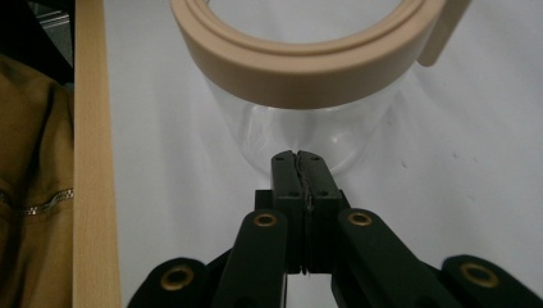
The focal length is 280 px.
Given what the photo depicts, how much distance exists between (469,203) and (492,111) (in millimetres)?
57

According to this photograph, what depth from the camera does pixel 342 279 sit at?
68mm

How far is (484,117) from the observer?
15.3 centimetres

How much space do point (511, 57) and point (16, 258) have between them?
1.043 ft

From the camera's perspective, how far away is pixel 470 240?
0.435 ft

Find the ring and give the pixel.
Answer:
(307, 60)

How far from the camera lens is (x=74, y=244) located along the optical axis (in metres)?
0.15

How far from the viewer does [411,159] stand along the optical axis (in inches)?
5.87

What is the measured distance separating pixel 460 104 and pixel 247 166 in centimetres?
12.6

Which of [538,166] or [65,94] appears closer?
[538,166]

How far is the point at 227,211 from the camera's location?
0.489ft

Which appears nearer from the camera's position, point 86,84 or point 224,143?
point 224,143

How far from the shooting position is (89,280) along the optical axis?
143 millimetres

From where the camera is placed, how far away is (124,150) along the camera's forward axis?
0.17 metres

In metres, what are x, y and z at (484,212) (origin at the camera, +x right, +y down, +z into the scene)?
(0.106, 0.029, 0.136)

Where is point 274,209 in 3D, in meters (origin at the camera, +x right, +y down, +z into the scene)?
(0.001, 0.015, 0.075)

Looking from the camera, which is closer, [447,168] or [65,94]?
[447,168]

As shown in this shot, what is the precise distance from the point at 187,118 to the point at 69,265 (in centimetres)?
10.7
